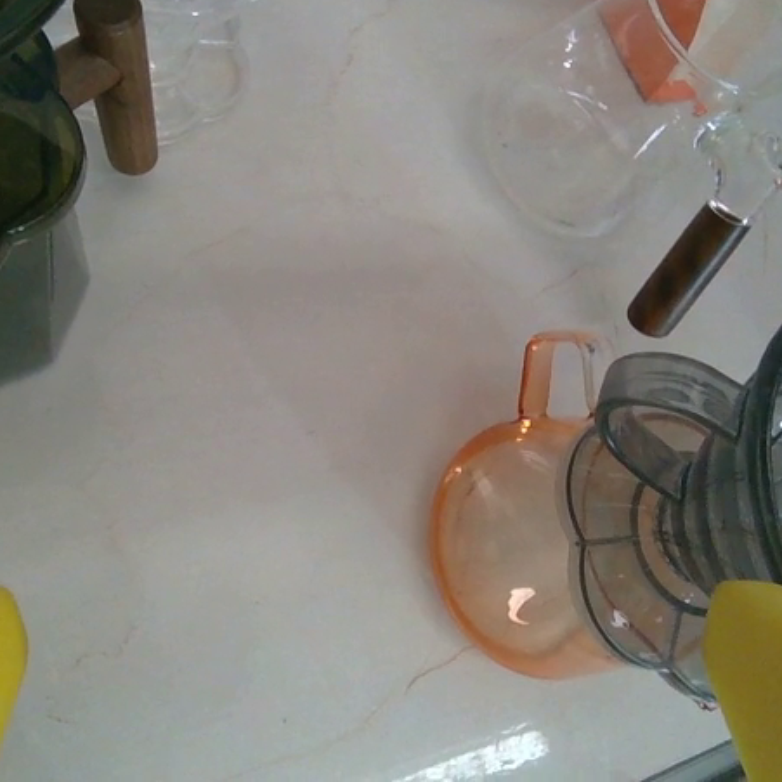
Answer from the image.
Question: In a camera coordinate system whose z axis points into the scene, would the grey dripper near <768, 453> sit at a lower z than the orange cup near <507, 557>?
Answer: yes

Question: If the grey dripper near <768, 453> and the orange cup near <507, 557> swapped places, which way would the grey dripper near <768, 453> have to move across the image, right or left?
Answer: left

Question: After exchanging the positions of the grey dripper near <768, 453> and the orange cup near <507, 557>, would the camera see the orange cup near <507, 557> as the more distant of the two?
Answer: no

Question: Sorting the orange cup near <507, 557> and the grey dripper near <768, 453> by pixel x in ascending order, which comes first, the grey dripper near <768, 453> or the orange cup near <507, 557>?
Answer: the orange cup

